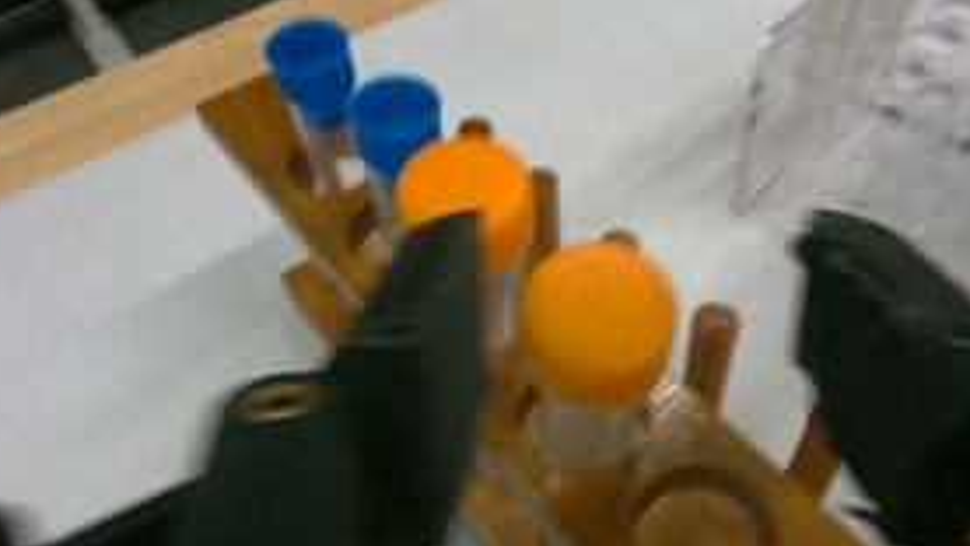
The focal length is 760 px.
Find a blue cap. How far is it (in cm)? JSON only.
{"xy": [309, 54], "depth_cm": 15.1}
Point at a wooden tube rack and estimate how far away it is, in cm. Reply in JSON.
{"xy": [719, 537], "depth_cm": 12.8}
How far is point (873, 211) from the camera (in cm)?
24.4
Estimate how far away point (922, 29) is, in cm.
23.8
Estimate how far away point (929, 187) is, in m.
0.224
